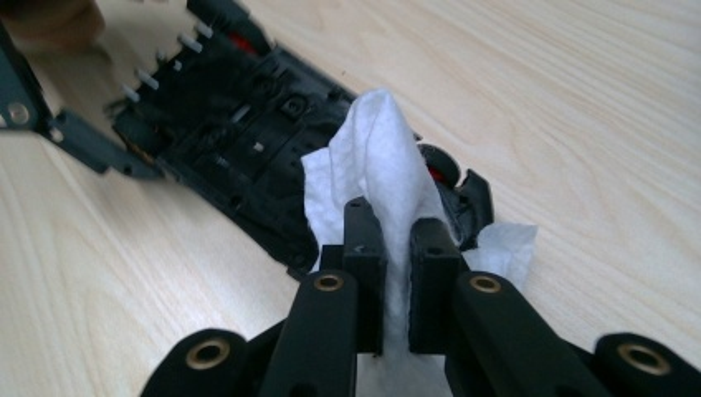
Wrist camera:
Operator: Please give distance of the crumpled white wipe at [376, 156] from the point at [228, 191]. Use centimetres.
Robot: Approx. 6.0 centimetres
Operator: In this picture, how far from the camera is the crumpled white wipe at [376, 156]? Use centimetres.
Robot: Approx. 8.5 centimetres
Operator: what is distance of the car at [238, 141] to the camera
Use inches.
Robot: Approx. 5.0 inches
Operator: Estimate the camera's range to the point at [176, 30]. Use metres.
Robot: Approx. 0.220 metres
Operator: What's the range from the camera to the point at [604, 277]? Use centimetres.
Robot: Approx. 13.0 centimetres
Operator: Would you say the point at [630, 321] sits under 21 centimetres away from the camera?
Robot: Yes
